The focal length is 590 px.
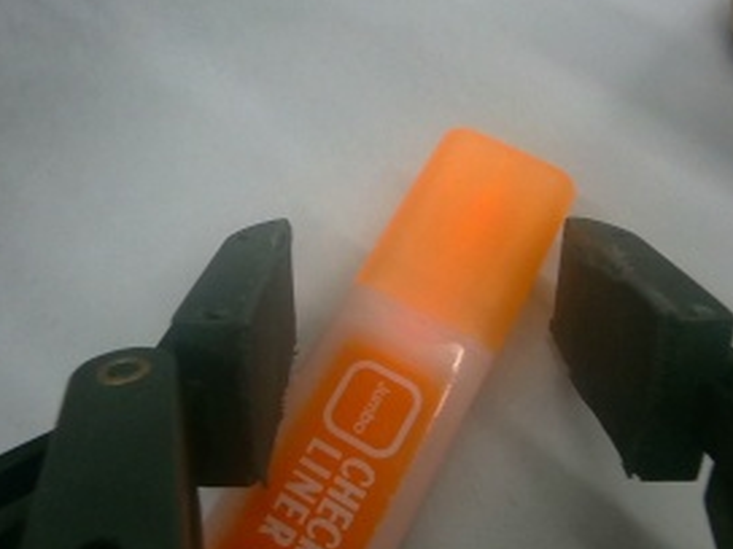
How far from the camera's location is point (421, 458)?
8.3 cm

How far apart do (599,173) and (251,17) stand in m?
0.091

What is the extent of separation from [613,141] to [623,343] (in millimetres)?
63

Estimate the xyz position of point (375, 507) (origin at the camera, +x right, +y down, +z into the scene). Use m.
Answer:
(0.001, 0.032, 0.080)

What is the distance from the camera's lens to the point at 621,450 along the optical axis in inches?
3.05

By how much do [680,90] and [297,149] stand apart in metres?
0.086

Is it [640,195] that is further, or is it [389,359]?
[640,195]

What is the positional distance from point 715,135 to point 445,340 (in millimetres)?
82

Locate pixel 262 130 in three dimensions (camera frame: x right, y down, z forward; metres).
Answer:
(-0.022, -0.031, 0.128)

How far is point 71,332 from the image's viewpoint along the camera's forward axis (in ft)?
0.362

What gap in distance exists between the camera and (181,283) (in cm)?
11.3

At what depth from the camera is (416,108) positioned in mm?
129

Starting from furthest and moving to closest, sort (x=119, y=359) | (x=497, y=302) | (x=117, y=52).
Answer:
(x=117, y=52) → (x=497, y=302) → (x=119, y=359)

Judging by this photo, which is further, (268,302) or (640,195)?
(640,195)

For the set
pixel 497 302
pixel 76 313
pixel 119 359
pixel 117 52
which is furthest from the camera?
pixel 117 52

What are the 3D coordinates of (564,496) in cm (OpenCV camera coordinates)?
(3.2, 3.6, 9.3)

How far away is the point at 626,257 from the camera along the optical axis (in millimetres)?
80

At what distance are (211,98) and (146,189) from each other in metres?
0.027

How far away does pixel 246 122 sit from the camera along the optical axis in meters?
0.129

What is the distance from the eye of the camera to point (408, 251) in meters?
0.094

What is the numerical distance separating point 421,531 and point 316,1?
123 mm

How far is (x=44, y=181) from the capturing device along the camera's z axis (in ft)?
0.410

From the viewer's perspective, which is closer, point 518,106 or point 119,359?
point 119,359
